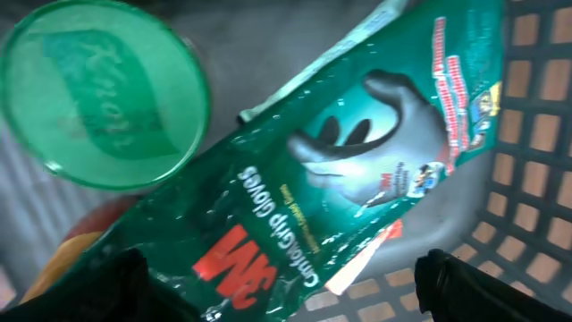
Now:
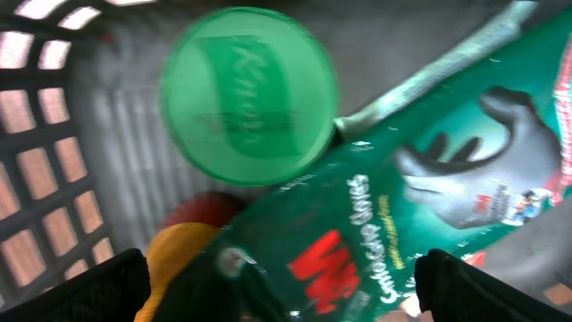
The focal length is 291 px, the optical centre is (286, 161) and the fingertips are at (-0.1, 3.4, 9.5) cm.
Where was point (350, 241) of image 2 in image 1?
[257, 234]
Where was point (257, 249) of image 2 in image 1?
[154, 255]
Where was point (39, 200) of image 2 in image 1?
out of view
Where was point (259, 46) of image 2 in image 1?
[110, 40]
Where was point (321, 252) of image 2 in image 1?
[226, 249]
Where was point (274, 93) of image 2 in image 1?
[136, 90]
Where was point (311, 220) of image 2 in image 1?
[208, 218]
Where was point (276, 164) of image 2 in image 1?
[156, 164]
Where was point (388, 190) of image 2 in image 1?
[285, 179]
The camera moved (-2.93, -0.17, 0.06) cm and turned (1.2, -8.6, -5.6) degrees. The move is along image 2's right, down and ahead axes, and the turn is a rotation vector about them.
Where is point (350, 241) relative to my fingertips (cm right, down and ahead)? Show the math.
Match in image 1: (257, 234)
Lens distortion: small
With the camera's turn undone = (257, 234) rotated by (-1.2, 8.6, 5.6) degrees = (293, 239)
Disparity in x = 293 − 350 = -57 px
Pixels from centre = 293 − 286 = 7 px
Depth = (focal length × move right − pixels from centre × move ahead) / disparity = (291 × (-2.93) − 7 × 0.06) / (-57) = (-852.63 − 0.42) / (-57) = -853.05 / (-57) = 15.0 cm
Right of the camera = (x − centre x) × depth / focal length = (350 − 286) × 15.0 / 291 = 3.3 cm
Down from the camera = (y − centre y) × depth / focal length = (241 − 161) × 15.0 / 291 = 4.1 cm
From the fingertips = (right, down, depth) − fingertips = (3.3, 4.1, 15.0) − (-0.1, 3.4, 9.5) = (3.4, 0.7, 5.5) cm
Between the fingers? no
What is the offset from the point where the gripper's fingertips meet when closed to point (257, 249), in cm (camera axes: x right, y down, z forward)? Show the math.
Match in image 1: (154, 255)
Lens distortion: small
With the camera's turn undone = (154, 255) rotated by (-1.2, 8.6, 5.6) degrees = (195, 246)
Disparity in x = 195 − 257 = -62 px
Pixels from centre = 195 − 286 = -91 px
Depth = (focal length × move right − pixels from centre × move ahead) / disparity = (291 × (-2.93) − (-91) × 0.06) / (-62) = (-852.63 − (-5.46)) / (-62) = -847.17 / (-62) = 13.7 cm
Right of the camera = (x − centre x) × depth / focal length = (257 − 286) × 13.7 / 291 = -1.4 cm
Down from the camera = (y − centre y) × depth / focal length = (249 − 161) × 13.7 / 291 = 4.1 cm
From the fingertips = (right, down, depth) − fingertips = (-1.4, 4.1, 13.7) − (-0.1, 3.4, 9.5) = (-1.3, 0.7, 4.2) cm
Between the fingers? no
